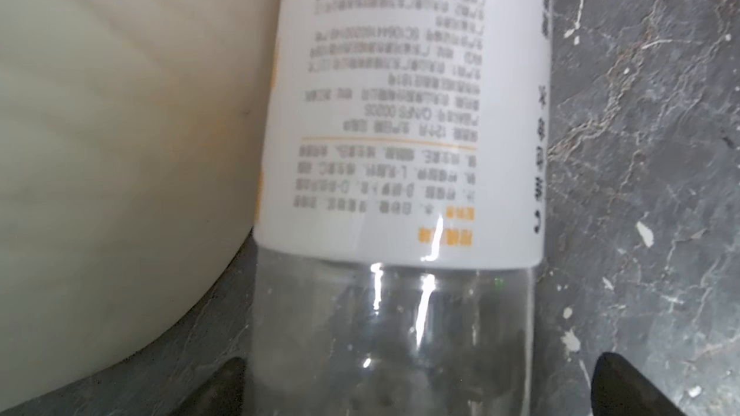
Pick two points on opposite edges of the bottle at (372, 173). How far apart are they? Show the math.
Actual size: about 5.6 cm
Endpoints: (263, 167), (545, 184)
Size in pixels = sqrt((545 - 263)^2 + (184 - 167)^2) = 283 px
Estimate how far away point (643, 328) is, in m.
0.113
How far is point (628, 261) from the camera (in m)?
0.117
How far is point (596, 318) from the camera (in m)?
0.116
